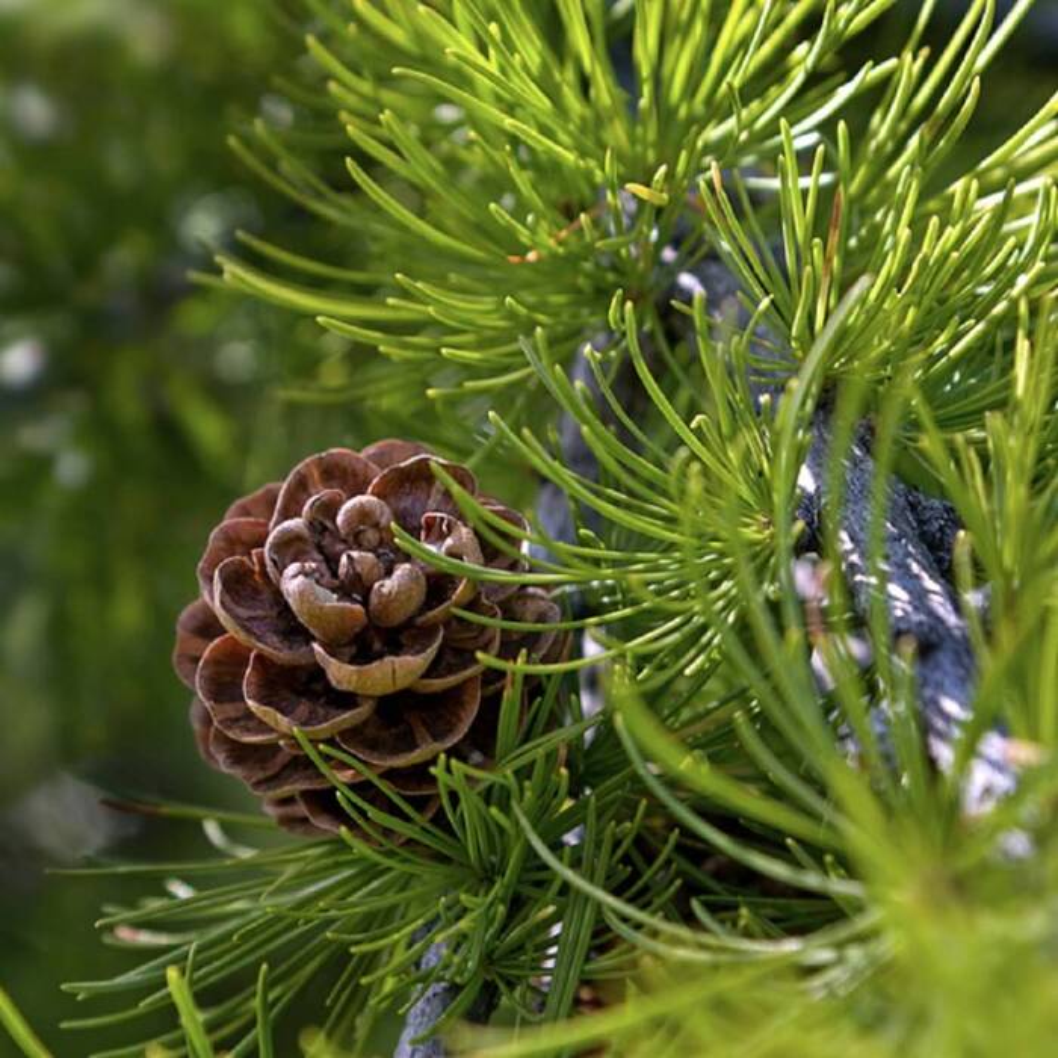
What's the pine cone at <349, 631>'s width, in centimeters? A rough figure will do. Roughly 3cm.
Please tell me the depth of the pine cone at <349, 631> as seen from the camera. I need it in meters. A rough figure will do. 0.17m or so.
